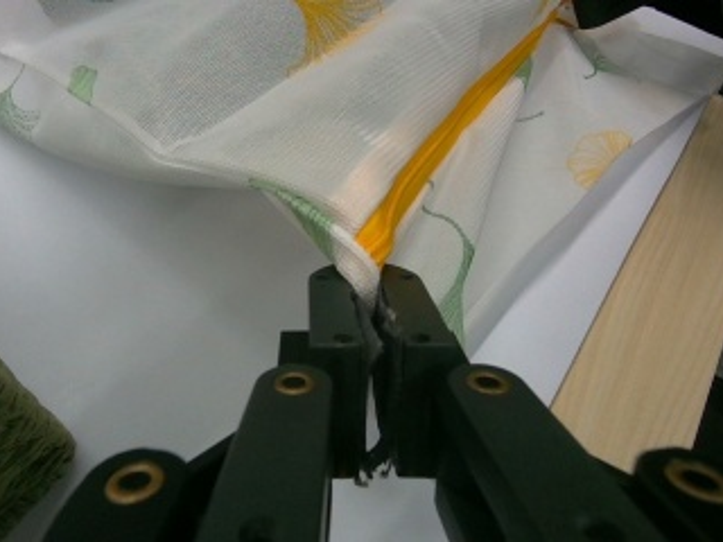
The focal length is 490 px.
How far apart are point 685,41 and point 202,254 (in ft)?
1.136

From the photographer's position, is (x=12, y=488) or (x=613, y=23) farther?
(x=613, y=23)

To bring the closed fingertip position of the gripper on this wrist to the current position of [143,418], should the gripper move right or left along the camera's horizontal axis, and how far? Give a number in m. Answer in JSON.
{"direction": "left", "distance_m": 0.073}

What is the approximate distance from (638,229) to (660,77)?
0.142 m

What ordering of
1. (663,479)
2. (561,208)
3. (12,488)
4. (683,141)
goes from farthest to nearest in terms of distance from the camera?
(683,141), (561,208), (12,488), (663,479)

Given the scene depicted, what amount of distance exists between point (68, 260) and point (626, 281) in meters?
0.264

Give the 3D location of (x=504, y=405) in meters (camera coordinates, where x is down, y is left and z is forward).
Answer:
(0.018, -0.019, 0.066)

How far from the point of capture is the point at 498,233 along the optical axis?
0.238 m

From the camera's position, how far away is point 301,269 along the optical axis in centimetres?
20.7

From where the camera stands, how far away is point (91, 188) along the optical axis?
208mm

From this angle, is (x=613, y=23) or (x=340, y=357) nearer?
(x=340, y=357)

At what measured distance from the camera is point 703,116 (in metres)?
0.366

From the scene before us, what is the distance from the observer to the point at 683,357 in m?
0.242

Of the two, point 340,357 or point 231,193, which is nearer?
point 340,357

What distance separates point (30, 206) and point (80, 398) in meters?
0.092

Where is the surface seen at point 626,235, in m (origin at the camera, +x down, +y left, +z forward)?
(-0.018, -0.133, 0.257)

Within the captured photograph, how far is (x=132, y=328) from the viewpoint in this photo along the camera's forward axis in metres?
0.175

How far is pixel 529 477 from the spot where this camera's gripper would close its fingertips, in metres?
0.065

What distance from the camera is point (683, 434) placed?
219 millimetres

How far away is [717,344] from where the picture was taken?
9.87 inches

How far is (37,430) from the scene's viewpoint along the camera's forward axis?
115 mm

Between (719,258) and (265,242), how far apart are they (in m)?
0.250

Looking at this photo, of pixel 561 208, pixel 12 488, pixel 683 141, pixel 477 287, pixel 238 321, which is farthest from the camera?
pixel 683 141

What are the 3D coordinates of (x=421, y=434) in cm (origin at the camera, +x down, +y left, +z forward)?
(2.6, -0.9, 8.0)

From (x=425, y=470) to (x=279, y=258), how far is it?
0.459ft

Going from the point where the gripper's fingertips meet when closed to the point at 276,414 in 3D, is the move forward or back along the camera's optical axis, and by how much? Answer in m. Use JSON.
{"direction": "back", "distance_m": 0.051}

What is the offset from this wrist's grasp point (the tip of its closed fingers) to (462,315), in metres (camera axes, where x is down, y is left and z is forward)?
(0.011, -0.041, 0.093)
